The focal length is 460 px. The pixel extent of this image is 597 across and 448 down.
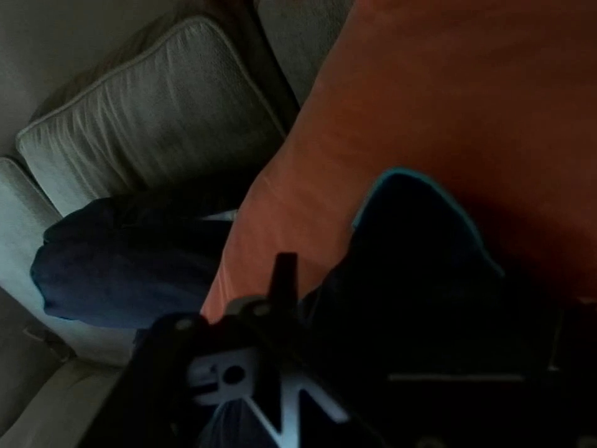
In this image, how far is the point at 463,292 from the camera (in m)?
0.167

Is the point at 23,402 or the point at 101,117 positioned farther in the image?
the point at 23,402

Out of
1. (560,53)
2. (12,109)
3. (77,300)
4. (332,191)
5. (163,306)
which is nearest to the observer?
(560,53)

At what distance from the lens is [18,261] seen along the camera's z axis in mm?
1051

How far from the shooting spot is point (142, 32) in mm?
558

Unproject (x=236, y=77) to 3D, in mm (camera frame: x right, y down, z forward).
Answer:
(-61, -145, 453)

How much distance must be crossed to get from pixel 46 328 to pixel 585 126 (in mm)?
1482

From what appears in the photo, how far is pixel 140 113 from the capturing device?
55.5cm

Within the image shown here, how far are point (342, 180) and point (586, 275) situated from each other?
0.123 m

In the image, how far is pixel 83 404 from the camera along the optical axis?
3.709 feet

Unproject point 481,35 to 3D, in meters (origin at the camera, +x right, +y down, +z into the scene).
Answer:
(0.086, -0.088, 0.212)

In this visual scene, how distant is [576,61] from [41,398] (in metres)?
1.421

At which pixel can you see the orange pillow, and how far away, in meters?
(536, 112), 0.194 meters

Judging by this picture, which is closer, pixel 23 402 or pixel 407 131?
pixel 407 131

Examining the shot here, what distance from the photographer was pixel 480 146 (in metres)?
0.206

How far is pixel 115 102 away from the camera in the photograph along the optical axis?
57.9cm

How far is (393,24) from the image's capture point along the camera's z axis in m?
0.239

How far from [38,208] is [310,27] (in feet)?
2.263
